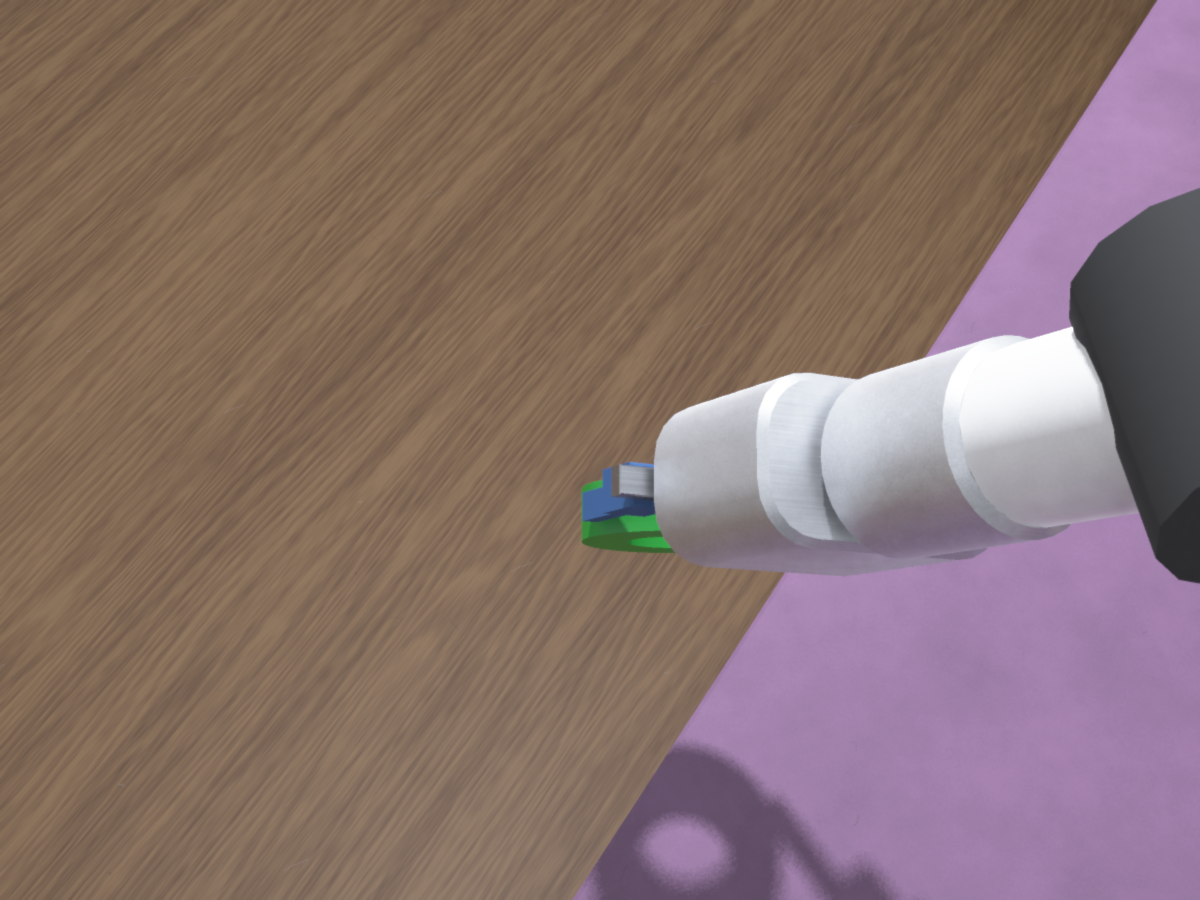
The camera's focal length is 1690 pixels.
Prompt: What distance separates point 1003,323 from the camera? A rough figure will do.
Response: 80cm

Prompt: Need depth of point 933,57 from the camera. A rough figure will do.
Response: 211cm

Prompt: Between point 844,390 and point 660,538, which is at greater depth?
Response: Point 660,538

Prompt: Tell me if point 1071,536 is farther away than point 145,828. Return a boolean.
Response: False

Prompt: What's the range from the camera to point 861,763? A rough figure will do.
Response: 67cm

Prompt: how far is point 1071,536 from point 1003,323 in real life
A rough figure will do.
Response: 12cm

